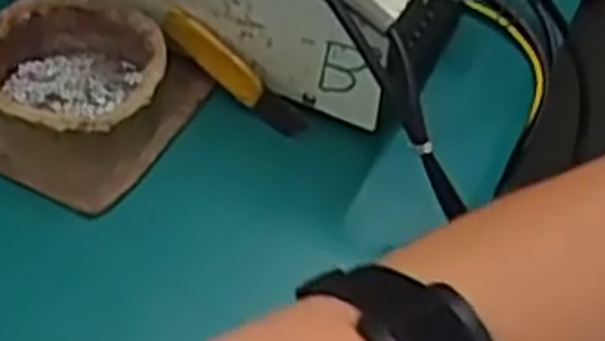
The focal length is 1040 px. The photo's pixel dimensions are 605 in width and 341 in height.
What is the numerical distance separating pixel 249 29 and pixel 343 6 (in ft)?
0.190

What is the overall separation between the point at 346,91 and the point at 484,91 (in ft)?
0.247

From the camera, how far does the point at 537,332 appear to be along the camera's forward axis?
0.331 m

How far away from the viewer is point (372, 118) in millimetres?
474

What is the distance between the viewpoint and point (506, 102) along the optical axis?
0.501 metres

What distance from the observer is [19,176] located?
0.453 m

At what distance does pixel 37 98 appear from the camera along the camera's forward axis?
482 millimetres

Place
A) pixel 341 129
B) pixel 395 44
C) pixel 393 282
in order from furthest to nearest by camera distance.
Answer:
pixel 341 129 → pixel 395 44 → pixel 393 282

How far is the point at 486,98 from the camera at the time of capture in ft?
1.631

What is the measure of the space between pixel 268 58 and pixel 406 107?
8.0 cm

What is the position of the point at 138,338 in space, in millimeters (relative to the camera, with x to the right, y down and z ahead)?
(-73, 75, 457)

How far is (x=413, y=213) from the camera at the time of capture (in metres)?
0.473

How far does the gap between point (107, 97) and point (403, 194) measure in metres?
0.145

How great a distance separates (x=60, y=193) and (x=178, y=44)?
0.311 feet

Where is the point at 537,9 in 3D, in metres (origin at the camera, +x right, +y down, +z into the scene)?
(0.112, -0.077, 0.506)

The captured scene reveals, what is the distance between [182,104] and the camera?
1.583 ft

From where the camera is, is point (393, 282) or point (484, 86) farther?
point (484, 86)

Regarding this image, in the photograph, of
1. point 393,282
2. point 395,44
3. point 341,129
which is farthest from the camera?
point 341,129

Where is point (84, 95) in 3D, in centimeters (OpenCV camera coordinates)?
(-10.3, -3.5, 48.6)

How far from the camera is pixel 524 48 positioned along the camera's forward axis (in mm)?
527

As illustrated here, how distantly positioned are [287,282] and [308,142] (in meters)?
0.065

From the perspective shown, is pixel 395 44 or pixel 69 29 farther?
pixel 69 29

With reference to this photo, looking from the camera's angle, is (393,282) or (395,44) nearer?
(393,282)
